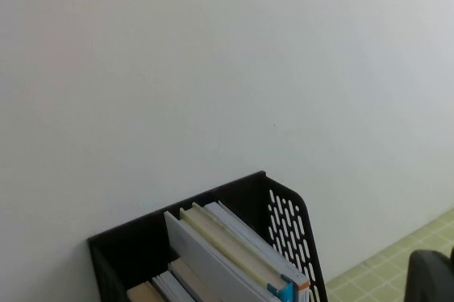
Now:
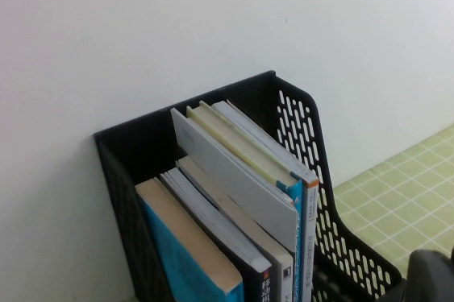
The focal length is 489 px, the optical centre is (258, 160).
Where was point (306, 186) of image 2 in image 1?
[297, 288]
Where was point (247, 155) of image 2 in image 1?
[238, 257]
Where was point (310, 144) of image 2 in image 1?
[300, 242]
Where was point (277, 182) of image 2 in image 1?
[268, 285]
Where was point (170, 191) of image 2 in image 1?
[162, 295]
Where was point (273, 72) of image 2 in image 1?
[263, 172]
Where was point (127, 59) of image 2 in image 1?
[123, 167]
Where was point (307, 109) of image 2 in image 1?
[297, 208]
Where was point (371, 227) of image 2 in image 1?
out of view
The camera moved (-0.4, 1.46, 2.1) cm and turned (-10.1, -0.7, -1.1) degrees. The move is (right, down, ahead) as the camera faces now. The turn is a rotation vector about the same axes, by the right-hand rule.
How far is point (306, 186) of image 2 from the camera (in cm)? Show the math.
Same point in image 1: (297, 288)
Lens distortion: small
With the camera's turn undone = (297, 288) rotated by (10.1, 0.7, 1.1) degrees = (300, 200)
Disparity in y = 200 − 186 = 14 px
Pixels from centre = 200 − 160 = 40 px
Depth = (focal length × move down − pixels from centre × move ahead) / disparity = (489 × 1.46 − 40 × 2.1) / 14 = (713.94 − 84) / 14 = 629.94 / 14 = 45.0 cm
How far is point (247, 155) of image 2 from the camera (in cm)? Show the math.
Same point in image 1: (238, 257)
Lens distortion: small
With the camera's turn undone = (238, 257) rotated by (10.1, 0.7, 1.1) degrees = (243, 169)
Disparity in y = 169 − 155 = 14 px
Pixels from centre = 169 − 160 = 9 px
Depth = (focal length × move down − pixels from centre × move ahead) / disparity = (489 × 1.46 − 9 × 2.1) / 14 = (713.94 − 18.9) / 14 = 695.04 / 14 = 49.6 cm
